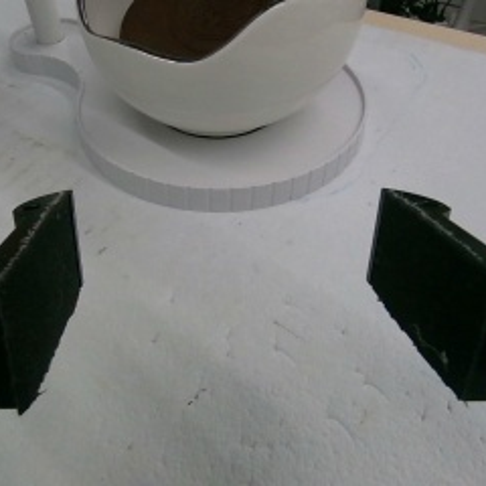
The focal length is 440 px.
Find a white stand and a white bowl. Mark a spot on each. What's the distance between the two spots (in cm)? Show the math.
White stand: at (254, 171), depth ~ 21.1 cm
White bowl: at (221, 96), depth ~ 18.2 cm
Difference across the image ~ 3.2 cm
Depth difference = 21.1 - 18.2 = 2.9 cm
Total distance = sqrt(difference across the image**2 + depth difference**2) = sqrt(3.2**2 + 2.9**2) = 4.3 cm
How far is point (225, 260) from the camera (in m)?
0.19
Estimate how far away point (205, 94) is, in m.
0.18
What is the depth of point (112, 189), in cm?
22.6
